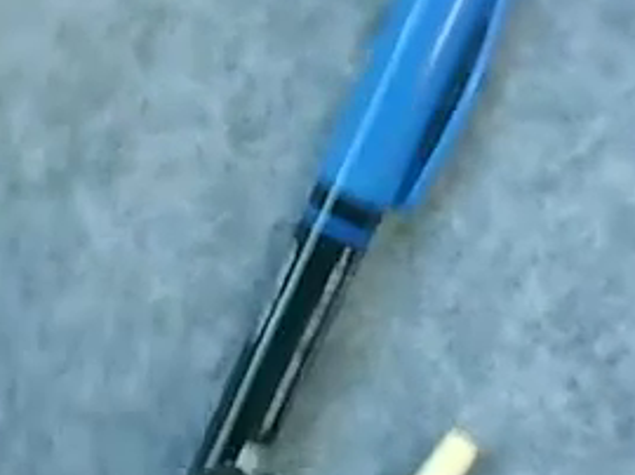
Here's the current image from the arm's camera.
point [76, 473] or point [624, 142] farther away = point [76, 473]
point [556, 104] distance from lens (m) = 0.153
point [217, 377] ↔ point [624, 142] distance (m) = 0.072
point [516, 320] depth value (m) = 0.157
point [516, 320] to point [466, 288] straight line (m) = 0.009
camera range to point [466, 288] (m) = 0.158
